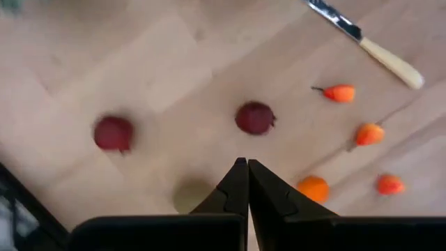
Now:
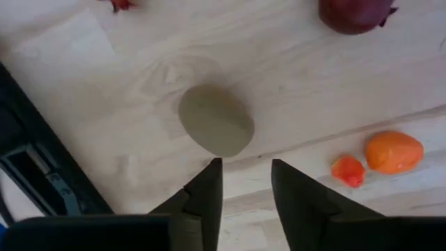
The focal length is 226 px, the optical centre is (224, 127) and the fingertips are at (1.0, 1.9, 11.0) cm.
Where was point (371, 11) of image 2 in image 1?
[259, 125]
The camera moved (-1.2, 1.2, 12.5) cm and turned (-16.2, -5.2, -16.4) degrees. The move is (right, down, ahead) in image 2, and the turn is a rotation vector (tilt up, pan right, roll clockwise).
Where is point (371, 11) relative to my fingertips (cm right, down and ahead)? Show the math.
In image 1: (259, 125)
Lens distortion: small
With the camera's turn undone = (259, 125) rotated by (16.2, 5.2, 16.4) degrees = (290, 73)
Parallax in x = 290 - 371 = -81 px
Pixels from centre = 290 - 224 = 66 px
Depth = (focal length * move right - pixels from centre * move ahead) / parallax = (226 * (-1.2) - 66 * 12.5) / (-81) = (-271.2 - 825) / (-81) = -1096.2 / (-81) = 13.5 cm
Right of the camera = (x - centre x) * depth / focal length = (371 - 224) * 13.5 / 226 = 8.8 cm
Down from the camera = (y - centre y) * depth / focal length = (11 - 127) * 13.5 / 226 = -6.9 cm
Offset = (right, down, depth) - fingertips = (8.8, -6.9, 13.5) - (1.0, 1.9, 11.0) = (7.8, -8.8, 2.5) cm
Between the fingers? no
